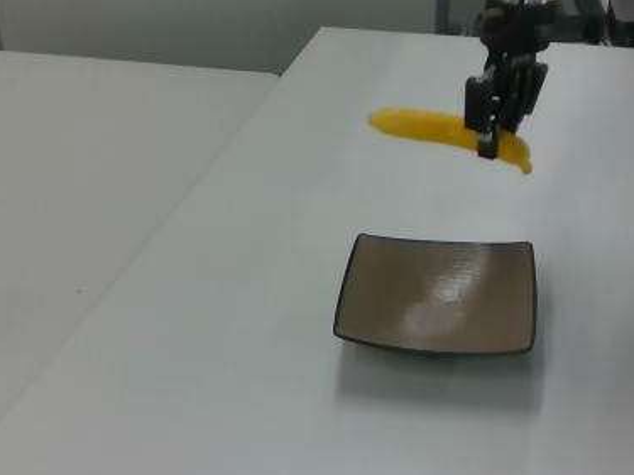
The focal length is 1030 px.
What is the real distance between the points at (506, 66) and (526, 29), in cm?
4.5
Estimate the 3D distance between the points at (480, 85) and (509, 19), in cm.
7.3
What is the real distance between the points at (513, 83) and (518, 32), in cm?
5.8
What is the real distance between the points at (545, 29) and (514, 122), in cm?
12.2
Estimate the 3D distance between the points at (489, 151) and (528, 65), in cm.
10.3
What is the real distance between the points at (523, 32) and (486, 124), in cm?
10.2
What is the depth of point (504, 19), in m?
1.085
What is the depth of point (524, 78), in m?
1.140
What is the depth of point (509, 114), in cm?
117.8
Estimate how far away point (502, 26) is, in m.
1.088
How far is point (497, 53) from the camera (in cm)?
110.1
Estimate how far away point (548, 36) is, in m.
1.103
